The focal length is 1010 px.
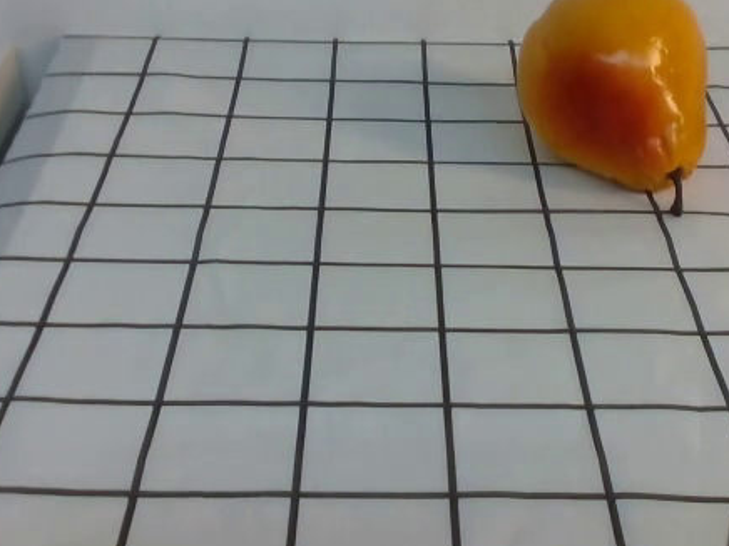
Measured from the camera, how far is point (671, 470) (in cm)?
32.7

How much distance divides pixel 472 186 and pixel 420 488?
0.182 m

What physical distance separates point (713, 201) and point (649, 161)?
0.043 meters

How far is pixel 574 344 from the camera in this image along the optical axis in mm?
377

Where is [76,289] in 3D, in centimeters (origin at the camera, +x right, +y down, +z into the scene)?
(-11.1, 0.7, 40.1)

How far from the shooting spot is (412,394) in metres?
0.356

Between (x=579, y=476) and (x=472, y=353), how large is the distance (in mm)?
68

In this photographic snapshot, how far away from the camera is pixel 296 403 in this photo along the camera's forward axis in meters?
0.353

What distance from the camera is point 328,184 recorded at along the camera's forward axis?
0.464 metres

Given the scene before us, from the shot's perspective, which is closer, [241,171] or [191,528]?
[191,528]

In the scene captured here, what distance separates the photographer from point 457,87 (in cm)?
53.8

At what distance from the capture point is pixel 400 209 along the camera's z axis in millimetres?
448

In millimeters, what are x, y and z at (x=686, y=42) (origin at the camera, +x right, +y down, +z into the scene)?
(135, -97, 427)

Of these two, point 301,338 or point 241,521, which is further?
point 301,338

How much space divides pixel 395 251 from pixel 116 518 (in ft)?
0.538

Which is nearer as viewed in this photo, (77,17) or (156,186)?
(156,186)

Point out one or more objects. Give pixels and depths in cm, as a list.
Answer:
- pear (616,80): 42.4 cm

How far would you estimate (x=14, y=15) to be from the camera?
57.6cm
